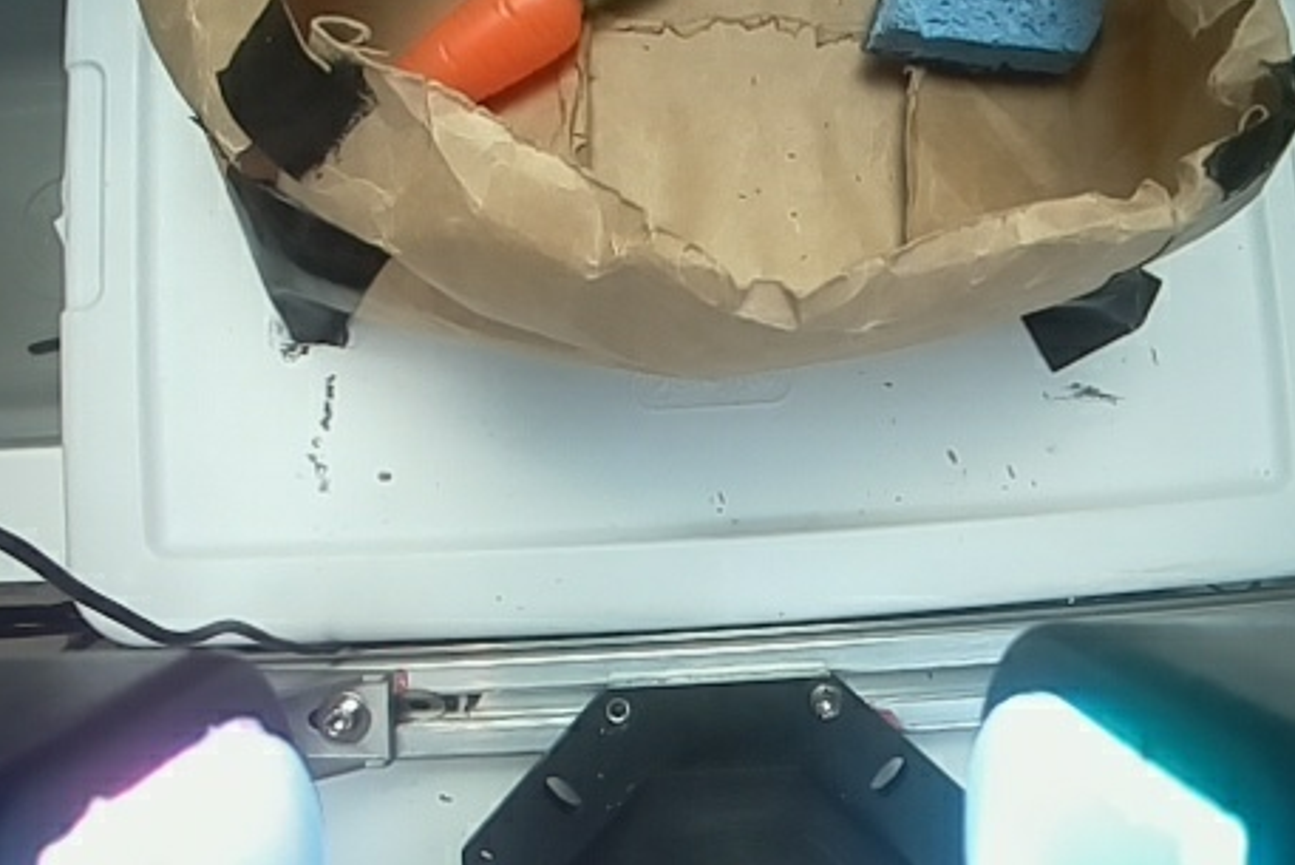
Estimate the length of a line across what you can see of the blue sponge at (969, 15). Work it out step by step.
Actual size ≈ 6.7 cm
Endpoints: (879, 3), (1098, 33)
Size in the image = √((1098 − 879)² + (33 − 3)²) = 221 px
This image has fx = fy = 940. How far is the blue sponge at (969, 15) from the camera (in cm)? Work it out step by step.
Distance from the camera = focal length × actual size / size in the image = 940 × 6.7 / 221 = 28.5 cm
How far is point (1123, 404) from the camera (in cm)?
28.5
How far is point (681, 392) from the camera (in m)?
0.29
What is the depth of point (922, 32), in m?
0.27
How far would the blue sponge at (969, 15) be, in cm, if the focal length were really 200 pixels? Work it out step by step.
Distance from the camera = focal length × actual size / size in the image = 200 × 6.7 / 221 = 6.1 cm
